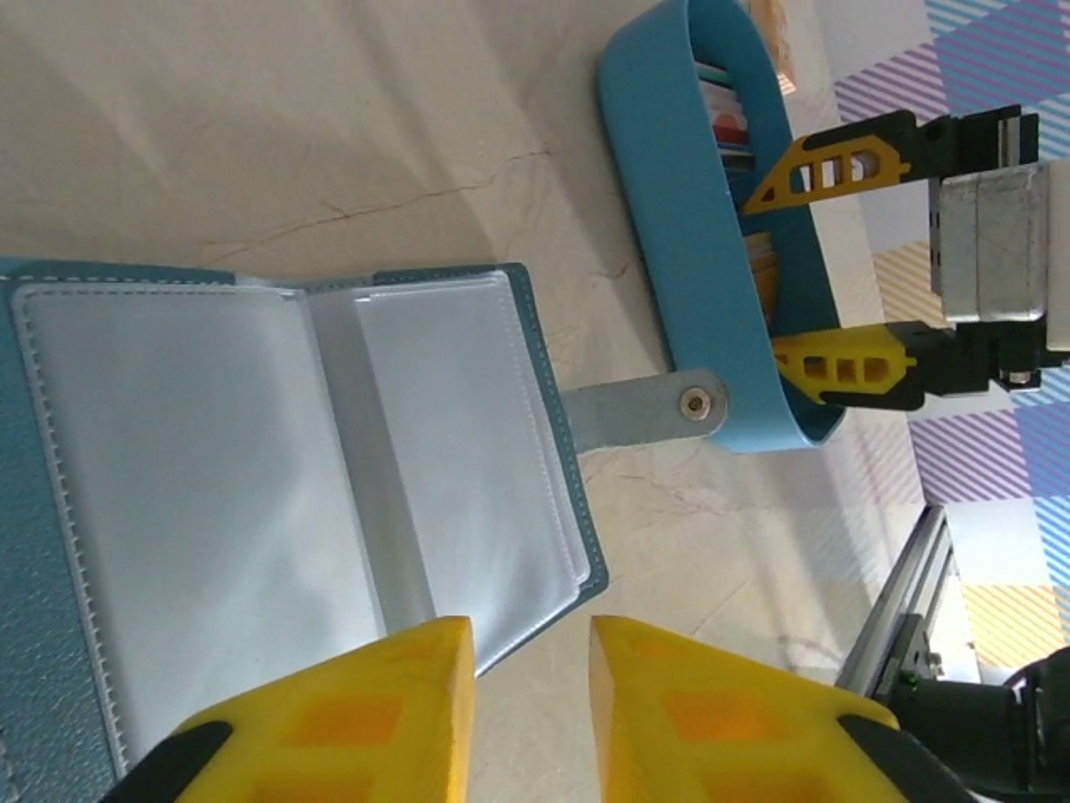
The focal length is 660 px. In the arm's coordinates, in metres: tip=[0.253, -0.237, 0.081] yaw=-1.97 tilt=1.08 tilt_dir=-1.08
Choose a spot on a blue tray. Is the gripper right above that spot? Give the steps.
Blue tray: at (689, 226)
Where the gripper would land: (289, 639)
Offset right in the image ~ 0.125 m
Offset up in the image ~ 0.139 m
Image right, in the arm's axes = (cos(yaw), sin(yaw)) = (cos(-1.97), sin(-1.97)) = (-0.389, -0.921)
Image up, in the arm's axes = (-sin(yaw), cos(yaw)) = (0.921, -0.389)
Move = offset right * image right + offset up * image up = 0.125 * (-0.389, -0.921) + 0.139 * (0.921, -0.389) = (0.079, -0.169) m
Goal = tip + move = (0.253, -0.237) + (0.079, -0.169) = (0.332, -0.406) m
Distance to move = sqrt(0.079**2 + (-0.169)**2) = 0.187 m
Lined up (within 0.02 m)? 0.187 >= 0.02, so no
